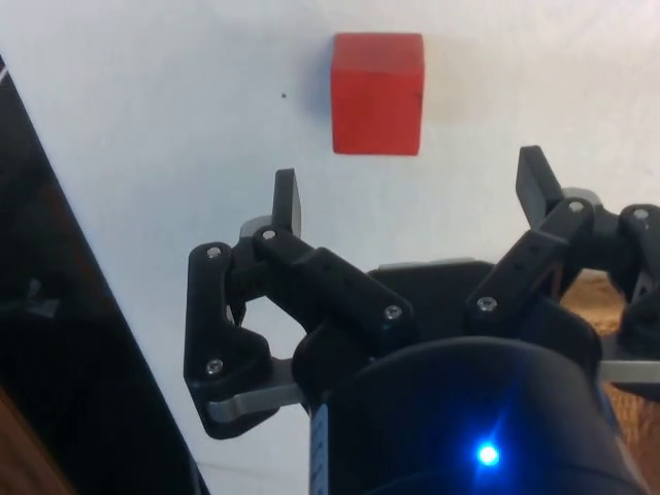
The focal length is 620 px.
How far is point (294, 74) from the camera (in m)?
0.372
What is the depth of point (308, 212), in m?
0.437
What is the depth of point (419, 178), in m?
0.412
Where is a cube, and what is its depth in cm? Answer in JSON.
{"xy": [377, 93], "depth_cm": 31.8}
